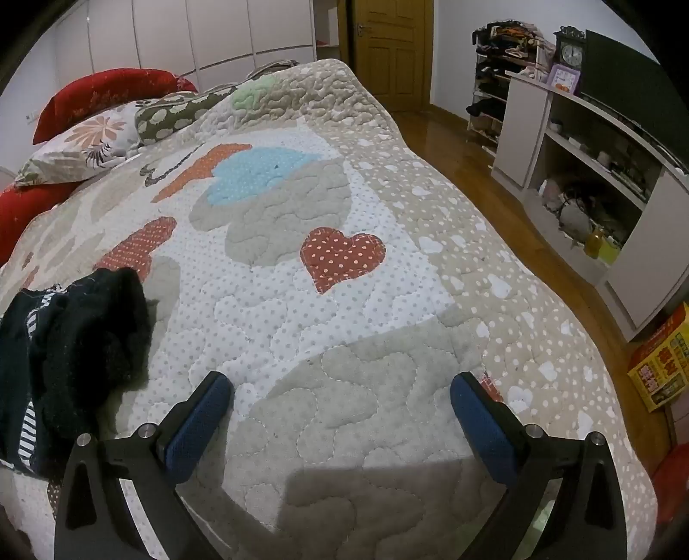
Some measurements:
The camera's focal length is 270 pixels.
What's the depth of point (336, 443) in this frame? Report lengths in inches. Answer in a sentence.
Looking through the camera, point (336, 443) is about 3.3 in away.

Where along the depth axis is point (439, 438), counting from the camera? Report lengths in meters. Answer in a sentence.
The distance between the lens and point (439, 438) is 0.084 m.

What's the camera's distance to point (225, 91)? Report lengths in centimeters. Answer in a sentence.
Measured from the camera, point (225, 91) is 39.1 cm away.

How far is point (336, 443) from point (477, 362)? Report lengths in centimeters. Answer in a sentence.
Between point (336, 443) and point (477, 362), the distance is 6.8 cm.

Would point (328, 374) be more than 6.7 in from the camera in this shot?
No

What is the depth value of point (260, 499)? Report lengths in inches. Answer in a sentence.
Along the camera's viewing axis, point (260, 499) is 2.8 in out.

